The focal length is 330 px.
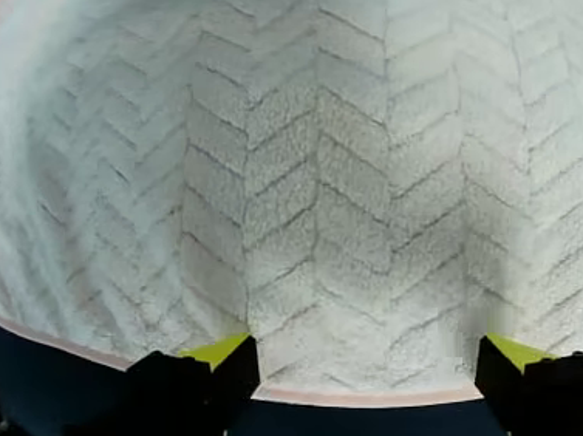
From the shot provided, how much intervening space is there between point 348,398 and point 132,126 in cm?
14.6

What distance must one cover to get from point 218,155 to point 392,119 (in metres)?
0.066

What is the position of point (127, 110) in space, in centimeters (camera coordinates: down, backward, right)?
(-5.0, -13.7, -8.1)

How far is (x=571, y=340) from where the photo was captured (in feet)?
0.273

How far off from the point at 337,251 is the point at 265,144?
4.6cm

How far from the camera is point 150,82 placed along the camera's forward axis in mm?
134

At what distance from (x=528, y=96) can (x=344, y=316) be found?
10.7cm

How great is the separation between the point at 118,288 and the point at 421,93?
15.1cm

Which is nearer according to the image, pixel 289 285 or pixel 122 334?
pixel 289 285

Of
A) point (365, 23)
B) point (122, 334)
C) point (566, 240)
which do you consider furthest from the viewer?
point (122, 334)

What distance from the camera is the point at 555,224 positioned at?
88mm

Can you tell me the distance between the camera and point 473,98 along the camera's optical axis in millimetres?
98

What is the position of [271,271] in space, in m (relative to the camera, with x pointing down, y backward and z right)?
(0.018, -0.113, -0.007)

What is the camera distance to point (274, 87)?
117 mm

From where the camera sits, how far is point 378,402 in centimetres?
10.3

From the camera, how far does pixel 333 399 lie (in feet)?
0.351

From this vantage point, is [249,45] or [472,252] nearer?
[472,252]

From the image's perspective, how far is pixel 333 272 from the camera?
0.353ft

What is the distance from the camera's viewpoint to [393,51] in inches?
4.19

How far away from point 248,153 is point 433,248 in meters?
0.073

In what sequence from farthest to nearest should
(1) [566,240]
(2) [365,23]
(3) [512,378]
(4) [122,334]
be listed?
(4) [122,334] > (2) [365,23] > (1) [566,240] > (3) [512,378]

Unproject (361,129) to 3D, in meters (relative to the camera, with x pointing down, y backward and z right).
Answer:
(-0.031, -0.108, 0.023)
